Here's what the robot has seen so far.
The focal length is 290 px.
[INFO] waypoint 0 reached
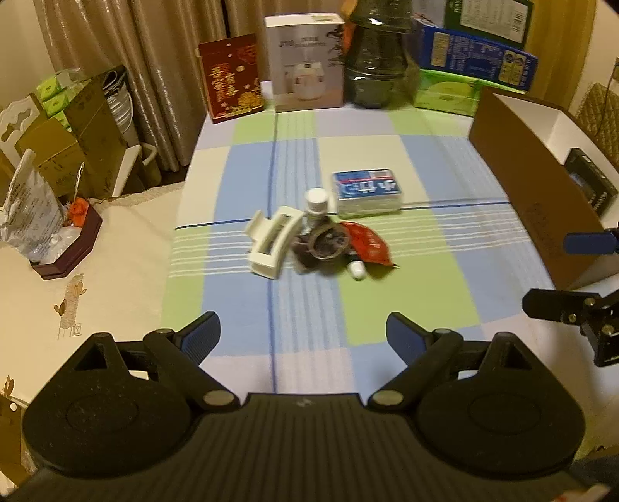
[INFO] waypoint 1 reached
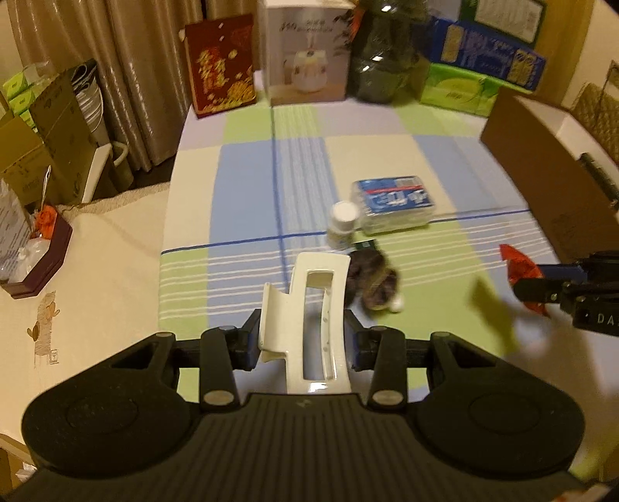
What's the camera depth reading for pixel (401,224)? 29.8 centimeters
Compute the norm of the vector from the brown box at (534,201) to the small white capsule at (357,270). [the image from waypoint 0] 28.3 centimeters
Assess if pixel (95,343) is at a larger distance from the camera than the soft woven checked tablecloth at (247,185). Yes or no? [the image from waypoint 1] yes
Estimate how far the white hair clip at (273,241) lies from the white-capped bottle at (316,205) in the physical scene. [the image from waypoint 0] 6.3 centimeters
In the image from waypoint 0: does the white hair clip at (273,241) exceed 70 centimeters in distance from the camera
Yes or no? no
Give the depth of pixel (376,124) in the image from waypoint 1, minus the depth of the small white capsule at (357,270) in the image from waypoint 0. 12.9 centimeters
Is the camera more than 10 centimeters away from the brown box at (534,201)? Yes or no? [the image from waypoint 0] yes
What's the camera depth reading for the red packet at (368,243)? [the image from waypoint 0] 29.5 centimeters
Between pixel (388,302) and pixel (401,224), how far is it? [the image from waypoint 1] 10.0 centimeters
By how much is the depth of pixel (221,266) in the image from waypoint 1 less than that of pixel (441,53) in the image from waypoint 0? 14.4 centimeters
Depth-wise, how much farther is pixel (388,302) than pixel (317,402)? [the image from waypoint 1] 17.7 centimeters
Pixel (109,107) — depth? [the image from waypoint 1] 106.1 centimeters
